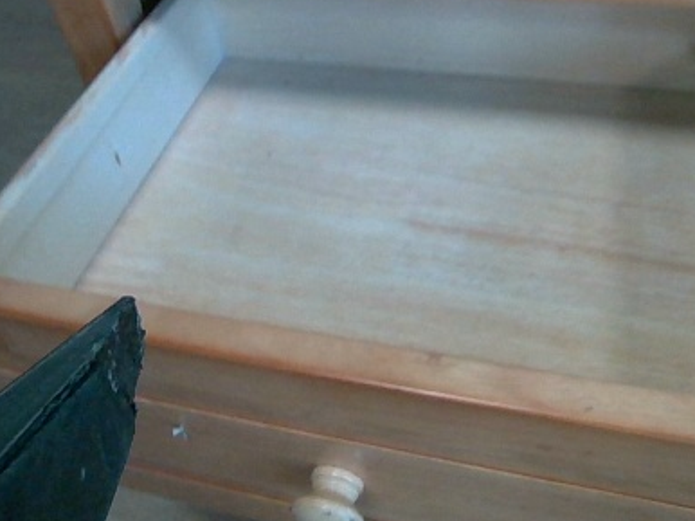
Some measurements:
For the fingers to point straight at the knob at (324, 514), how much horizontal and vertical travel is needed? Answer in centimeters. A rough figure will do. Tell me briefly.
2 cm left and 15 cm down in the gripper frame.
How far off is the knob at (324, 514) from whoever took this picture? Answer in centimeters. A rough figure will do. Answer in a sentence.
It's about 24 cm away.
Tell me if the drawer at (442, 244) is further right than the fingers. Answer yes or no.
yes
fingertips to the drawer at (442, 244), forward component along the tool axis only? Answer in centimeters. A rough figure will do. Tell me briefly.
22 cm along the approach axis.
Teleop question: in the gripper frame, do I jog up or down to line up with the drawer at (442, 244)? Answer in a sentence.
For pointing at the drawer at (442, 244), the required vertical shift in the end effector's frame is down.
